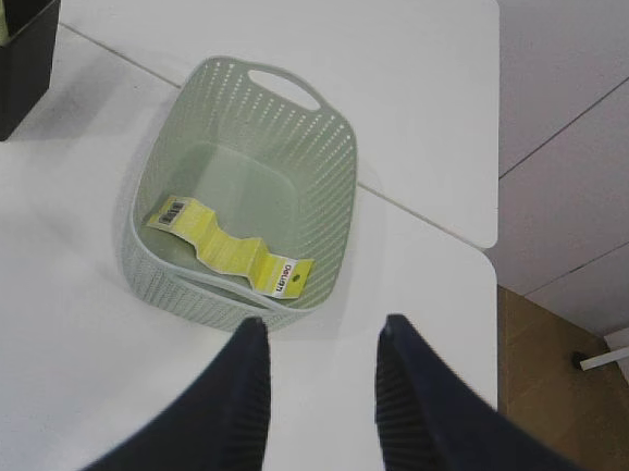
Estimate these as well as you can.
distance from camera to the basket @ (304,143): 50 cm
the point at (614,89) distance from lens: 104 cm
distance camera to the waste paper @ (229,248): 45 cm
